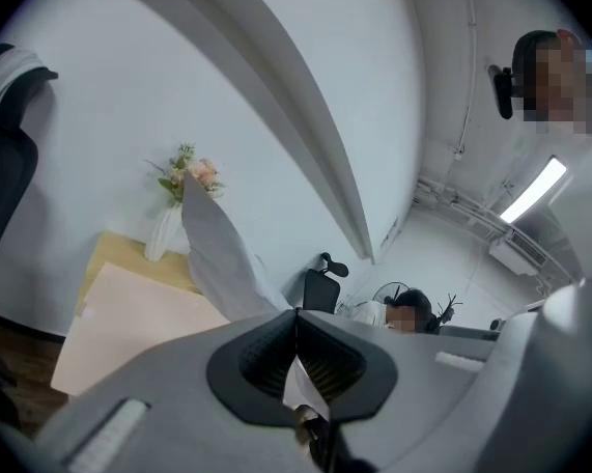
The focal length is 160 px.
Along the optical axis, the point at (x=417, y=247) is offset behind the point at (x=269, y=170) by 89 inches.
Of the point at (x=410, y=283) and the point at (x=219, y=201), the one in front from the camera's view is the point at (x=219, y=201).
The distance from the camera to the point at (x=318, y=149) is 30 inches.
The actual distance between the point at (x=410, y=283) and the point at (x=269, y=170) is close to 134 inches.
